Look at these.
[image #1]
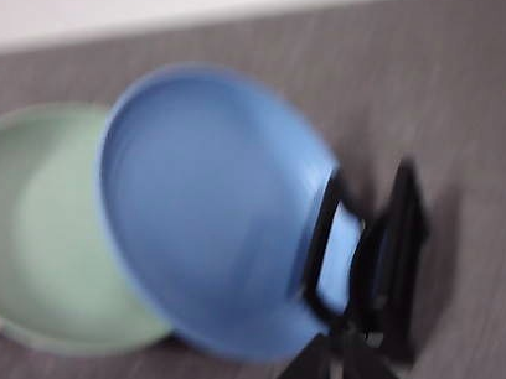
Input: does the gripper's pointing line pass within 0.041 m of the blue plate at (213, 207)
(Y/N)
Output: N.
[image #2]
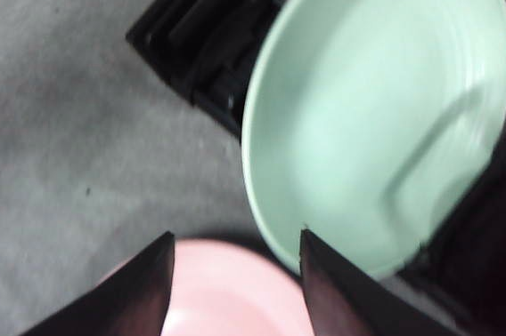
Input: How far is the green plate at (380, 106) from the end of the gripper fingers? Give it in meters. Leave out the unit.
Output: 0.171
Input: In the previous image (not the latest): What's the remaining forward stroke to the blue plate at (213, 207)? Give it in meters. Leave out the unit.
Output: 0.245
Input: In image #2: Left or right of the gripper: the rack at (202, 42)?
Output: left
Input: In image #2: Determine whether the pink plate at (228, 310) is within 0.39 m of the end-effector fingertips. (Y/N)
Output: Y.
